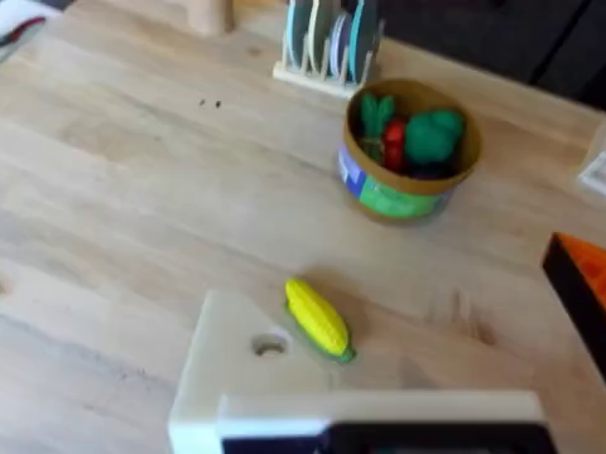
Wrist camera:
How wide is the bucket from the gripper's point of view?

approximately 135 millimeters

